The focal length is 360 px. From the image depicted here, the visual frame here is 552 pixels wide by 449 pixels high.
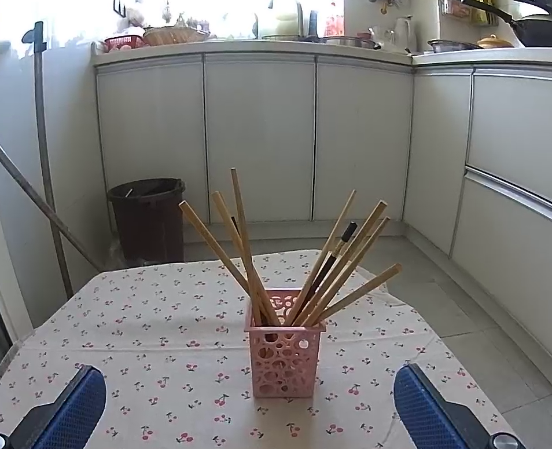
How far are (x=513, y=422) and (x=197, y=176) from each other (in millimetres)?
1243

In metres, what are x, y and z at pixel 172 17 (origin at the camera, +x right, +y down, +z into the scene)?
(-0.501, -1.086, 1.567)

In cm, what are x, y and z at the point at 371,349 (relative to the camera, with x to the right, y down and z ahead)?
(12.8, 15.9, 43.7)

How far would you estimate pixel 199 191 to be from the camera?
1.317 meters

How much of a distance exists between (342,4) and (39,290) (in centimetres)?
184.8

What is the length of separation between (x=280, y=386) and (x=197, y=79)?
1.108 meters

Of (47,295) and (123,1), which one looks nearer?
(47,295)

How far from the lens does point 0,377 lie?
341 millimetres

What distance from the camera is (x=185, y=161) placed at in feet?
4.167

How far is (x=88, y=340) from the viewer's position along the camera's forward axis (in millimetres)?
430

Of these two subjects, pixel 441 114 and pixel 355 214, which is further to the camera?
pixel 355 214

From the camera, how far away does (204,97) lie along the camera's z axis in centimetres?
119.9

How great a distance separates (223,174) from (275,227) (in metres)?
0.299

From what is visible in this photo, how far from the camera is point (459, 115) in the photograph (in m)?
1.013

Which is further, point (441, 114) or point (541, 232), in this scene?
point (441, 114)

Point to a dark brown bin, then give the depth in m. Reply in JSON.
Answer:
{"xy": [146, 220], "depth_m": 1.035}

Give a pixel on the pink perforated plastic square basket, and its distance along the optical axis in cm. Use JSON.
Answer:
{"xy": [282, 347], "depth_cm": 33.0}

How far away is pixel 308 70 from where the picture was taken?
1.217 m

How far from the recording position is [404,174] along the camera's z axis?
4.605 ft
